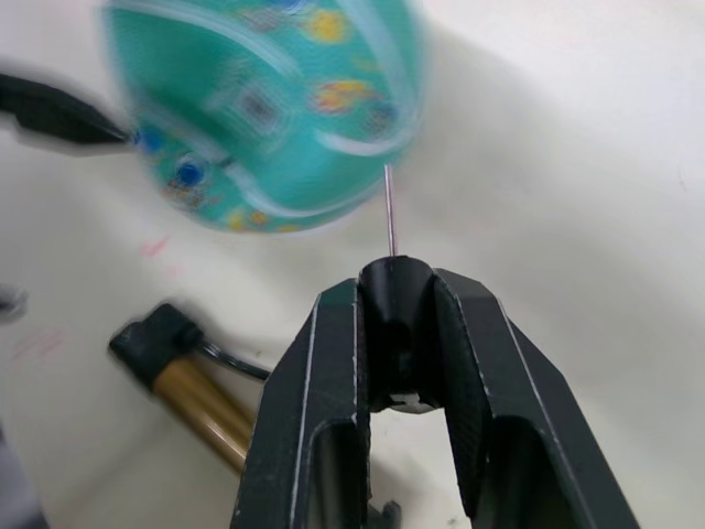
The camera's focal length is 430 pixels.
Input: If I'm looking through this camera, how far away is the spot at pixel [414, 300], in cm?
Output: 8.6 centimeters
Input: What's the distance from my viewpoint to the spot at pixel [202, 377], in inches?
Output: 9.3 inches
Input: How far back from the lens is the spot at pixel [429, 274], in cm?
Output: 9.3 centimeters
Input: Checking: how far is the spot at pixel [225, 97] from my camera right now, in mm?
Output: 214 millimeters
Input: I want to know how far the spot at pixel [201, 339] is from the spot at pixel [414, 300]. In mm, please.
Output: 194 millimeters
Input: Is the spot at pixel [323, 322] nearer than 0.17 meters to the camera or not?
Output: Yes
